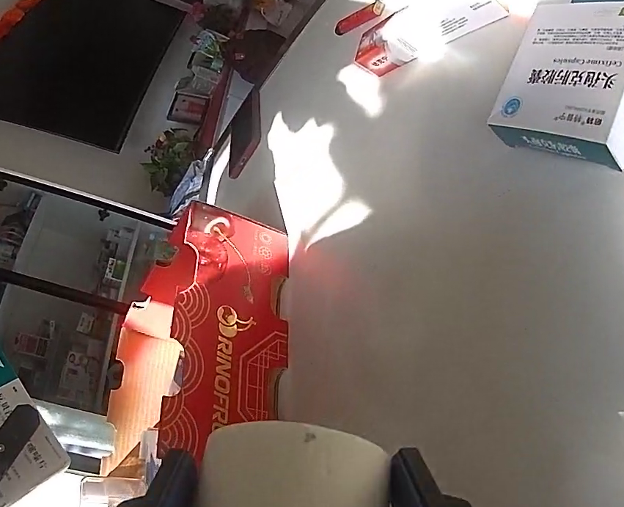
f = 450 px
Query: Need to know if pixel (366,89) is further from the camera than pixel (239,35).
A. Yes B. No
Result: B. No
Query: In this image, which is closer: pixel (609,498) or pixel (203,314)?
A. pixel (203,314) B. pixel (609,498)
Result: B. pixel (609,498)
Query: Tell me the distance between the camera and pixel (587,495).
A. 12 cm B. 8 cm
Result: A. 12 cm
Query: Quick one: pixel (455,158) nearer the lens than pixel (217,0)?
A. No B. Yes
Result: B. Yes
